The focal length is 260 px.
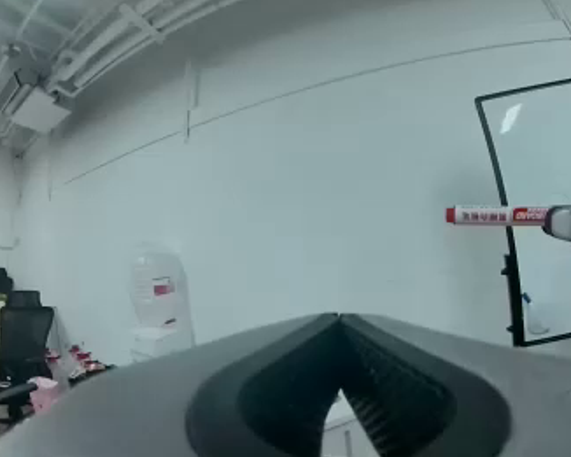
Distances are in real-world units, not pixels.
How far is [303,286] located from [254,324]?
373 millimetres

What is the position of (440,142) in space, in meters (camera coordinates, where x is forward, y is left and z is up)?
(1.024, -0.702, 0.379)

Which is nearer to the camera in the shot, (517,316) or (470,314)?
(517,316)

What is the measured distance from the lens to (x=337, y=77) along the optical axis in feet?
4.09

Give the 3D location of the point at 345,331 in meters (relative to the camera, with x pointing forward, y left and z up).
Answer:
(0.106, -0.024, -0.043)

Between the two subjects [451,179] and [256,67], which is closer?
[451,179]

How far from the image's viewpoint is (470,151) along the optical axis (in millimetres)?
965

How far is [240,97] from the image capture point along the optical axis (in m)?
1.52

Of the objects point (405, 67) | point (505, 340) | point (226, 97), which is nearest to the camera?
point (505, 340)

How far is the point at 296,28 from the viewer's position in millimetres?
1362

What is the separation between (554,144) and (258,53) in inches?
65.39

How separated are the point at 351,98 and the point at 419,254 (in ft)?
2.77

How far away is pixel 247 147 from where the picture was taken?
58.27 inches

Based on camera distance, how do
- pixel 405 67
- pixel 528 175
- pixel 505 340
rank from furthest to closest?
pixel 405 67 → pixel 505 340 → pixel 528 175

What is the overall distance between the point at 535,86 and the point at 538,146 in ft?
0.80

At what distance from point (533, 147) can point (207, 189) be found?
1.63 meters

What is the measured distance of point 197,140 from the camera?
166.1 cm

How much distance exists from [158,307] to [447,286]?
5.014ft

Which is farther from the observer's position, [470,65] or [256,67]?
[256,67]

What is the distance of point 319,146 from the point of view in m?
1.29

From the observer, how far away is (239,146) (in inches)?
59.33

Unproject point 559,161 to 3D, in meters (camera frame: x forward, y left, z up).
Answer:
(0.564, -0.885, 0.182)

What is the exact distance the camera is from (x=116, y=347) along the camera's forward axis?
2048 mm
